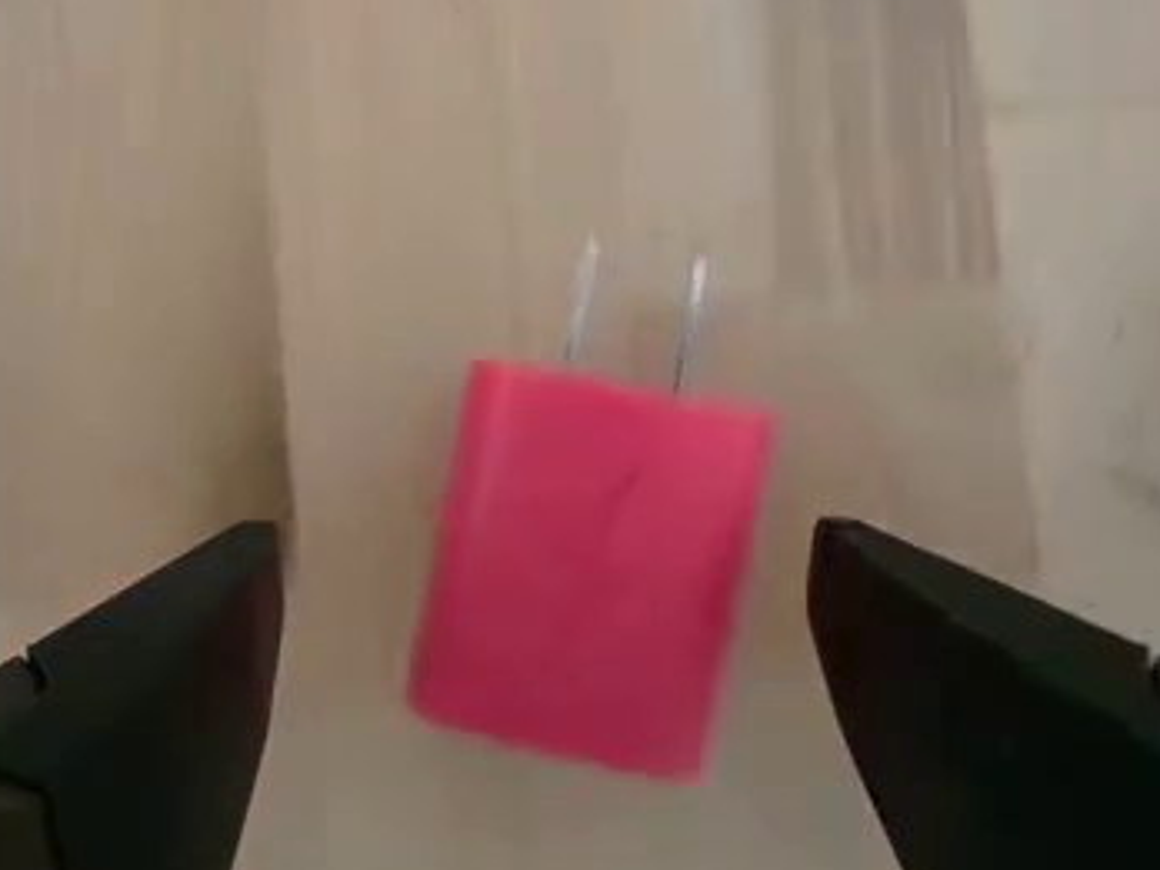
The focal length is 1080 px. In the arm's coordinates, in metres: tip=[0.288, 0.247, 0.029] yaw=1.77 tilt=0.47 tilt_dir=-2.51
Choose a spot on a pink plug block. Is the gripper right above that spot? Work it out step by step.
Pink plug block: pixel (585, 565)
Where the gripper would land: (543, 557)
Error right in the picture ≈ 0.004 m
Error up in the picture ≈ 0.000 m
Picture right, in the arm's axes = (cos(yaw), sin(yaw)) = (cos(1.77), sin(1.77)) = (-0.198, 0.980)
Picture up, in the arm's axes = (-sin(yaw), cos(yaw)) = (-0.980, -0.198)
Move = error right × picture right + error up × picture up = 0.004 × (-0.198, 0.980) + 0.000 × (-0.980, -0.198) = (-0.001, 0.004) m
New position = tip + move = (0.288, 0.247) + (-0.001, 0.004) = (0.287, 0.251) m
Distance to move = √((-0.001)² + 0.004²) = 0.004 m
Lined up (within 0.02 m)? 0.004 < 0.02, so yes
